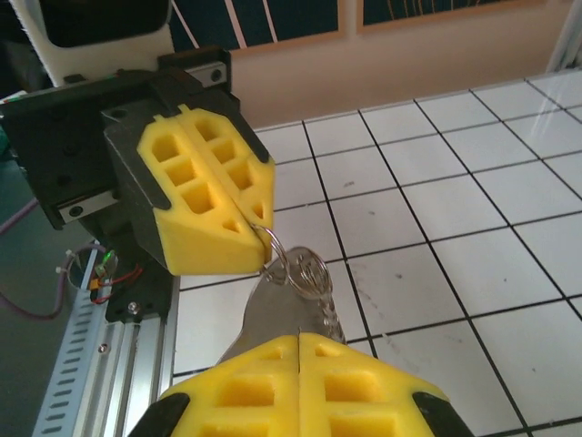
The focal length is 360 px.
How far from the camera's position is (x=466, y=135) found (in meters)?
0.55

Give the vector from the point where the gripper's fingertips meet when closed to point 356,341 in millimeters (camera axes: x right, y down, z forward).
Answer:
(63, 83, 260)

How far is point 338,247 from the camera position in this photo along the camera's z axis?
43.4 centimetres

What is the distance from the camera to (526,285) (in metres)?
0.37

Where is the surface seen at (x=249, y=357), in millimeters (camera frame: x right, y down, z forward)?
(-9, 29, 78)

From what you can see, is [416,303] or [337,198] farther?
[337,198]

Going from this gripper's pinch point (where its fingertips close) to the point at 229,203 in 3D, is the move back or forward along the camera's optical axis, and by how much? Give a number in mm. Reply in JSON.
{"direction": "forward", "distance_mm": 32}

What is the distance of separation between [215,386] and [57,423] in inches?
14.69

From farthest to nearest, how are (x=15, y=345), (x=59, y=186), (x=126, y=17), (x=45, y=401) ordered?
1. (x=15, y=345)
2. (x=45, y=401)
3. (x=59, y=186)
4. (x=126, y=17)

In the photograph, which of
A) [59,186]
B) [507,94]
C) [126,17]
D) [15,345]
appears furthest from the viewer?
[507,94]

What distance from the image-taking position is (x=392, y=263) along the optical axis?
40.8 cm

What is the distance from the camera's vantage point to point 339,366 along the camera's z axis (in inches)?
2.86

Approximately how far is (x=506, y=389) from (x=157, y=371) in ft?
1.06

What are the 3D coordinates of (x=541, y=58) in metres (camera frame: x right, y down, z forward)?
(0.485, -0.316, 0.688)

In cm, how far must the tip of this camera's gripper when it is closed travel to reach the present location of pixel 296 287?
2.9

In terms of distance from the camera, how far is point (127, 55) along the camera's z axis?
0.15m

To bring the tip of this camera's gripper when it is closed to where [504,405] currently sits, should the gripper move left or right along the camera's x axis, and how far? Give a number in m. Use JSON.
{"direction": "right", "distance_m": 0.177}

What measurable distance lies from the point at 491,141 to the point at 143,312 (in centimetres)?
52.9

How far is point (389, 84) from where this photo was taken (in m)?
0.68

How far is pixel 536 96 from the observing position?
1.944ft

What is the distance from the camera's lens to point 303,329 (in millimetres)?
115

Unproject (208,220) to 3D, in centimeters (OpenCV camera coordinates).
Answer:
(-2.7, -0.1, 12.0)

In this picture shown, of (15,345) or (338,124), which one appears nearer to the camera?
(15,345)

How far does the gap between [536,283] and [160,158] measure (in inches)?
15.54

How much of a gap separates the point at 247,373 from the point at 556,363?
359 millimetres

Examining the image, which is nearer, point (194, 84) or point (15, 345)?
point (194, 84)

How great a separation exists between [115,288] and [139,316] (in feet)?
0.18
